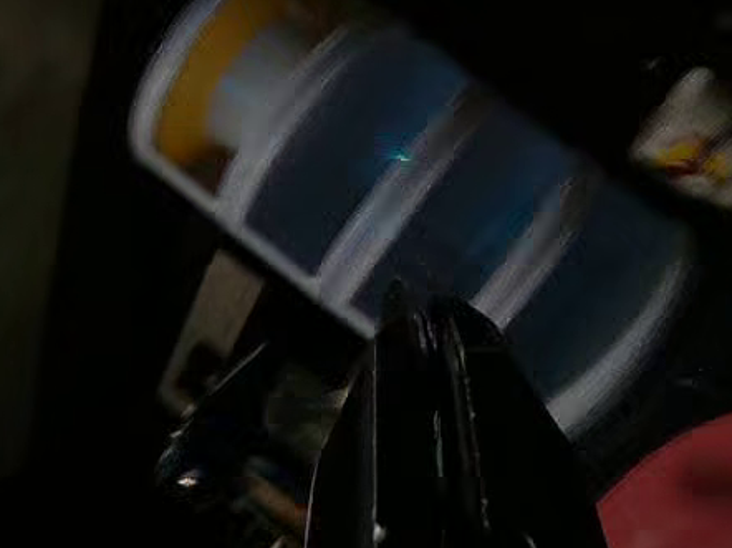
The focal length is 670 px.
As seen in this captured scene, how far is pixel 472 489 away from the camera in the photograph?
0.068 m

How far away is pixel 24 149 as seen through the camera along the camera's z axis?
854mm

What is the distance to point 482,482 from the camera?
0.068 m

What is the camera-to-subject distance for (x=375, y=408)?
78 mm

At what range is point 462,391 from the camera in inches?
3.13

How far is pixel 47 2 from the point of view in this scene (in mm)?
806
